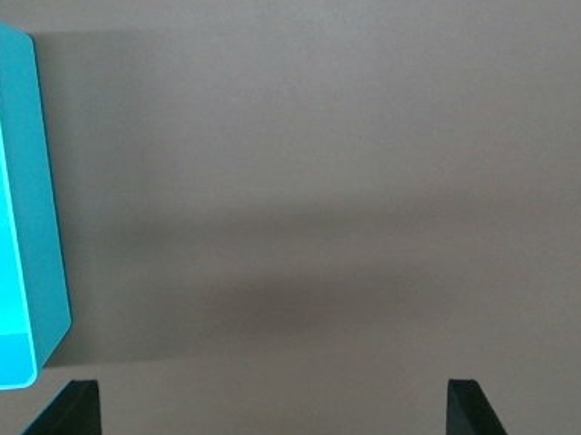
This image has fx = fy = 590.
whether the spot at pixel x=433, y=26 is farther from the viewer than the spot at pixel x=9, y=428 no
Guess how far the spot at pixel x=158, y=225 is from the lens. Report lengths in metres. Depth: 0.583 metres.
Length of the straight line joining the spot at pixel x=433, y=26 and the spot at pixel x=448, y=372 (metres)? About 0.347 metres apart.
How far is the spot at pixel x=430, y=135 from where the picture was taken (metres)? 0.555 metres.
How far is the spot at pixel x=296, y=275 from where the picture was taken (metres)? I'd say 0.592 metres.
need distance the spot at pixel x=430, y=135 to the spot at pixel x=158, y=225
Report lengths in metres. It comes to 0.277 metres.
For this image, determine the depth of the spot at pixel x=448, y=372. Report lengths in metres. It's about 0.612 metres away.
